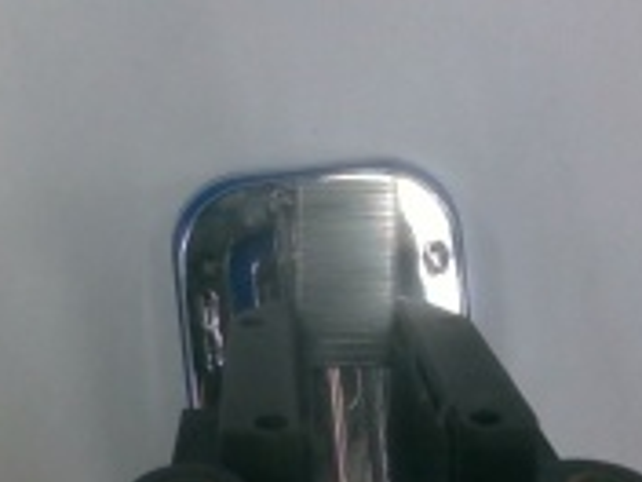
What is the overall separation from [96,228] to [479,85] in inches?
3.34

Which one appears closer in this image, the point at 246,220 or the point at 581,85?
the point at 246,220

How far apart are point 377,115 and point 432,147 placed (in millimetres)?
13

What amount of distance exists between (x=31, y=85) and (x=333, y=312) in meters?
0.09

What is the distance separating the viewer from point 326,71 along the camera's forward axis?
169 mm

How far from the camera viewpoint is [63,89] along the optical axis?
166 millimetres

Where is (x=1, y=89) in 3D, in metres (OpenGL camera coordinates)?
(-0.067, 0.032, -0.166)

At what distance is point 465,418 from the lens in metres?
0.07

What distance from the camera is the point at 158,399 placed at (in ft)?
0.53

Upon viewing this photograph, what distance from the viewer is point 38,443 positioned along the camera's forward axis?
0.16 meters

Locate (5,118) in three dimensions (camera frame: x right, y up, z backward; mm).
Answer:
(-66, 25, -165)

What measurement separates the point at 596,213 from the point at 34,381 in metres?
0.12

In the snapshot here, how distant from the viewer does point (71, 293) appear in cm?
16.3

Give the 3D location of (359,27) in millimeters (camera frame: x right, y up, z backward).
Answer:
(8, 44, -170)

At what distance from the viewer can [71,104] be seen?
166 millimetres

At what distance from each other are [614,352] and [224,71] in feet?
0.33

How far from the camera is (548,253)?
0.17 metres

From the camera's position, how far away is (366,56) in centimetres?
16.9

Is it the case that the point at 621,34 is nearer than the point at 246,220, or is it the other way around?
the point at 246,220

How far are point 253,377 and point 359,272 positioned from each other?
0.088 ft
